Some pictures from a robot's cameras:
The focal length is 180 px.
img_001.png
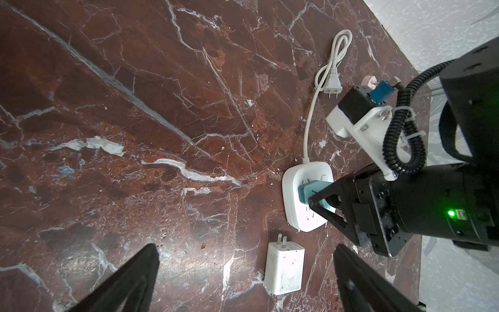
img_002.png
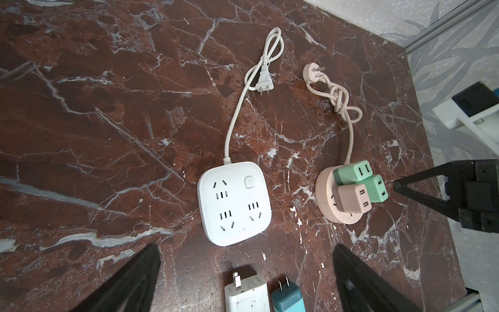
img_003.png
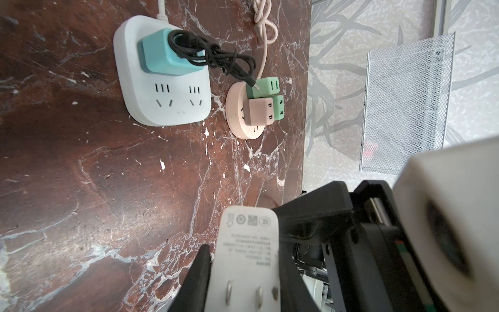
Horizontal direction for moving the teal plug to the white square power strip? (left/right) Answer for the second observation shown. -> left
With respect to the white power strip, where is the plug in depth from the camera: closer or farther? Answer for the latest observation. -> farther
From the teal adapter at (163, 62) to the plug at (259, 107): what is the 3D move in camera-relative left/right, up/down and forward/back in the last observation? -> right by 8.8 centimeters; down by 0.0 centimeters; forward by 13.9 centimeters
